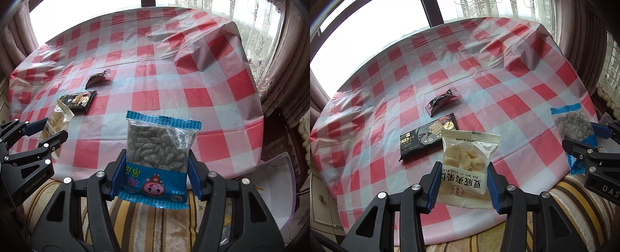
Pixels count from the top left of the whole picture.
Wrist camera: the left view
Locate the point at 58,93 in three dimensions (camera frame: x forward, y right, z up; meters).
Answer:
(0.281, -0.320, 0.087)

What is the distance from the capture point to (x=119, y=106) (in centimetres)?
23.5

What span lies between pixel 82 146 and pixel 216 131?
248mm

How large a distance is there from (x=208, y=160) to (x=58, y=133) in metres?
0.226

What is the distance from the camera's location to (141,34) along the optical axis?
365 mm

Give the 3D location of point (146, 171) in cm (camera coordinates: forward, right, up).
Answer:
(10.2, -1.0, -4.8)

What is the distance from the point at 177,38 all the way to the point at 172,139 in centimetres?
34.3

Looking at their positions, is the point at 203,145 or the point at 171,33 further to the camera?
the point at 171,33

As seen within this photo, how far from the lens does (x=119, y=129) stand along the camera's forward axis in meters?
0.208

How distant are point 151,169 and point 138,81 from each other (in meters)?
0.224

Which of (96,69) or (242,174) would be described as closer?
(242,174)

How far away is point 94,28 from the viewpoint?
361 mm

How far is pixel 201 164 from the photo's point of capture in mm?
90

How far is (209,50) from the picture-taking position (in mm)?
236

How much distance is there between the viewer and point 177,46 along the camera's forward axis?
308mm

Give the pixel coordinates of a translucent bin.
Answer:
(281, 186)

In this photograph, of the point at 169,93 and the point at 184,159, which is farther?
the point at 169,93

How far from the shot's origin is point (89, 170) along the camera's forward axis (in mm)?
164

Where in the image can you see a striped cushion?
(145, 222)

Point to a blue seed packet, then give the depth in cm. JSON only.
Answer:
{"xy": [157, 155], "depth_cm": 10.8}
